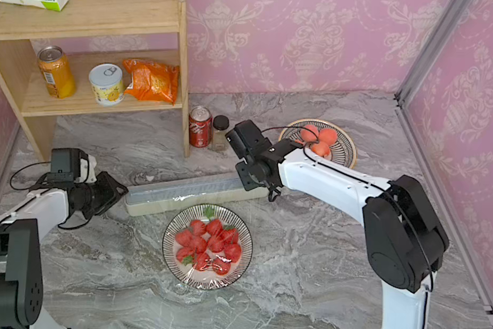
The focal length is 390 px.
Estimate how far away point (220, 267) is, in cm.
84.5
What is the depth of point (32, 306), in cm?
48.3
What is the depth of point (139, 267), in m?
0.896
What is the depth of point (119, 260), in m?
0.906
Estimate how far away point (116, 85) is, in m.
0.881
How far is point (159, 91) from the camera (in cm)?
89.6
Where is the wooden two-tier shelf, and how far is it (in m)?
(6, 31), 0.745 m
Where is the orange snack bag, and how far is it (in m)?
(150, 82), 0.898 m
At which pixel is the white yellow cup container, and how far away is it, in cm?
(108, 82), 88.0 cm
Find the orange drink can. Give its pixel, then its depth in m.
(57, 69), 0.855 m
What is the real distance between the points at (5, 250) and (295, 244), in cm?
64.7
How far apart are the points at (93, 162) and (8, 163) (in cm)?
37.3
